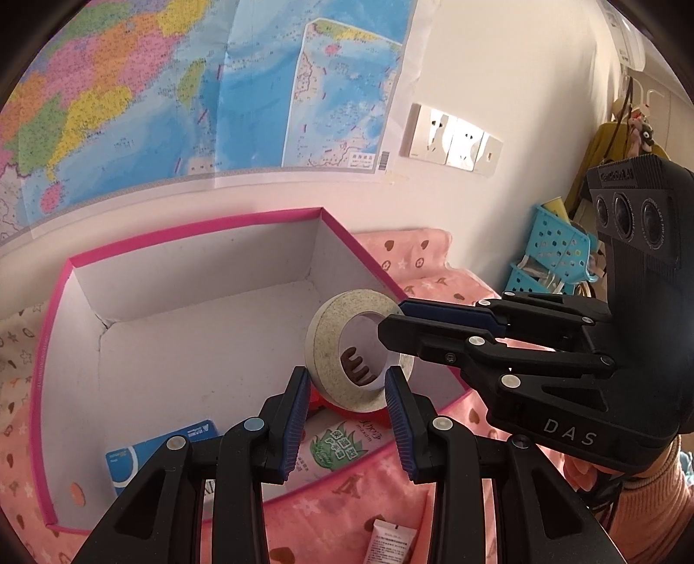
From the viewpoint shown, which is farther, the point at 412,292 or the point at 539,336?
the point at 412,292

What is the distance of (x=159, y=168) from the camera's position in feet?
0.619

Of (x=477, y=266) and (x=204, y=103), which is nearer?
(x=204, y=103)

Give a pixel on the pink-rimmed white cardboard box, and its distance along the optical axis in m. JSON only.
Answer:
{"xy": [195, 260], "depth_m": 0.243}

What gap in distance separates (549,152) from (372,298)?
79.0 centimetres

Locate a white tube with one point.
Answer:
(391, 542)

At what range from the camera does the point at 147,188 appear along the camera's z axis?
19.3 cm

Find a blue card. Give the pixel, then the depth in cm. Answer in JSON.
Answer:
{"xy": [145, 453], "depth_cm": 13.4}

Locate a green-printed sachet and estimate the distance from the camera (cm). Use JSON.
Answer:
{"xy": [338, 447], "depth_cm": 18.5}

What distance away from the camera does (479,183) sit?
445mm

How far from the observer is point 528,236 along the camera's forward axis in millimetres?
734

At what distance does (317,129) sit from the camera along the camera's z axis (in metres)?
0.249

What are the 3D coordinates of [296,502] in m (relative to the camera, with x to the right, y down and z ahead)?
(-0.041, 0.155, 0.166)

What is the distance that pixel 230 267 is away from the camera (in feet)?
0.896

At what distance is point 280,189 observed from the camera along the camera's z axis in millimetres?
282

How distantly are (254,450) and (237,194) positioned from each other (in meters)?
0.270

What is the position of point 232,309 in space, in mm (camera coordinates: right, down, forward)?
(-134, 5, 287)

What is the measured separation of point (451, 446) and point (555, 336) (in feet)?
0.311

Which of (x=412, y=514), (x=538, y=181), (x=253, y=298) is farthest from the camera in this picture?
(x=538, y=181)

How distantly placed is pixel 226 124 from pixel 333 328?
0.765 ft

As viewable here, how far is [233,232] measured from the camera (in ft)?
0.808
